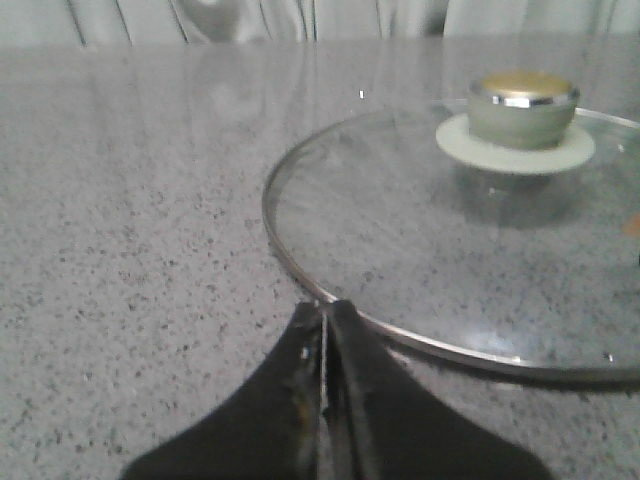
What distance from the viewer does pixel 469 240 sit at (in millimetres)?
231

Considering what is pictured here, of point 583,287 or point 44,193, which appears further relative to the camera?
point 44,193

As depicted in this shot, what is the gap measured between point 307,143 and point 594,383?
0.224 m

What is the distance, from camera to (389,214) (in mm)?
253

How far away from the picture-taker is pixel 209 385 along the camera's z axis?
0.550 ft

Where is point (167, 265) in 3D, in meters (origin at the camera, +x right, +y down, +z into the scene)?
(-0.070, 0.021, 0.225)

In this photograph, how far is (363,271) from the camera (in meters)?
0.215

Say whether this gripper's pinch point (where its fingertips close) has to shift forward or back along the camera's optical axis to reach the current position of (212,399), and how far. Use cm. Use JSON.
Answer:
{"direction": "forward", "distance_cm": 4.7}

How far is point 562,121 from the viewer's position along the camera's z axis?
8.73 inches

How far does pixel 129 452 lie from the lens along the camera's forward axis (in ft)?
0.488

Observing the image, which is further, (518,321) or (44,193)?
(44,193)

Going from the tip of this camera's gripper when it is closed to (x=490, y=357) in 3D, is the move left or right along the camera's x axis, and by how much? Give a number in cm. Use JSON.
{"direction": "right", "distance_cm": 5.7}

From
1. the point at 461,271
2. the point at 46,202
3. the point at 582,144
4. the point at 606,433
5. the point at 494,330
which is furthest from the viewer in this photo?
the point at 46,202

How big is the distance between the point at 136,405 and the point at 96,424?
12 mm

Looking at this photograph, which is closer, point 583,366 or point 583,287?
point 583,366

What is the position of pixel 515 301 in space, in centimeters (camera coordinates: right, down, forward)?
(7.7, 3.2, 19.5)

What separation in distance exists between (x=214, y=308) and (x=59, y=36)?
585 millimetres

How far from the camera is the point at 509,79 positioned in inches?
9.15

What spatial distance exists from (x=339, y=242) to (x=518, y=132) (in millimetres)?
95

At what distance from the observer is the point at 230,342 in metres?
0.183

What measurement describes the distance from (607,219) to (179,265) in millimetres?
205

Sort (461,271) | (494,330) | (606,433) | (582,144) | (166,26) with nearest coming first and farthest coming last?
(606,433) → (494,330) → (461,271) → (582,144) → (166,26)

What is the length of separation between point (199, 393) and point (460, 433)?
0.402 feet

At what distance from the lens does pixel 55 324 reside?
0.196m

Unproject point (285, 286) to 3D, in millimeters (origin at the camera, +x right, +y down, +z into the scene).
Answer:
(-15, 28, 210)

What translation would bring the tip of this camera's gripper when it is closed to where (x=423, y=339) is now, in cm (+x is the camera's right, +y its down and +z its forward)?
(3.7, 0.9, 5.8)

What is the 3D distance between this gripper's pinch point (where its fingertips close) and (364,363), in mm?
35
